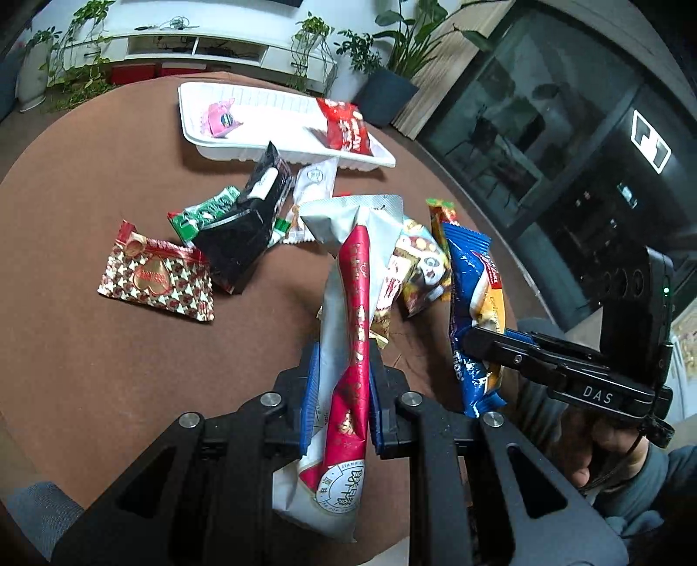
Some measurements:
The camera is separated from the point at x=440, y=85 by 1.954 metres.
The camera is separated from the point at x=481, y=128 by 2.178 metres.
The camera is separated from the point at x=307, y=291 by 0.211 metres.
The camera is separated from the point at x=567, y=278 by 1.745 metres.
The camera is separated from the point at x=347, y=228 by 0.124 metres.
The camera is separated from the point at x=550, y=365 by 0.131 metres.
